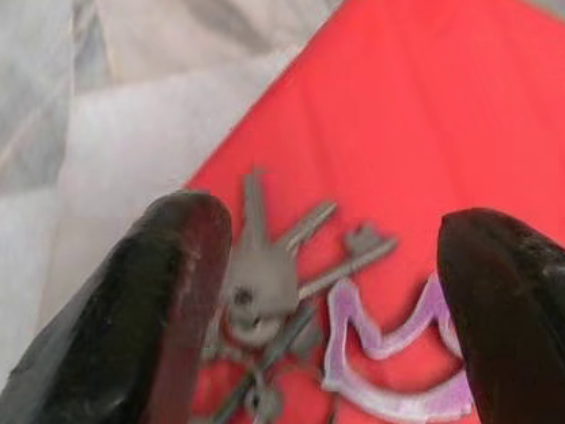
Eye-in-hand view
> depth of the keys at (270,306)
I need it in mm.
Approx. 185 mm
> Is the surface at (298,257) in excess of 400 mm from the lens? Yes or no?
No
> In this picture, how far from the camera is the surface at (203,417)? I need it in mm.
Approx. 171 mm
> What's nearer the camera in this picture, the surface at (405,423) or the surface at (412,12)?
The surface at (405,423)
> Camera-to-surface at (275,12) range? I need it in mm.
Approx. 782 mm
> The surface at (140,19) is how far from the camera? I need it in mm.
Approx. 759 mm
> how far between the surface at (203,417) and the keys at (270,306)
I need it in mm.
Approx. 40 mm
> For this image, determine the depth of the surface at (71,71). I need it in mm.
Approx. 719 mm
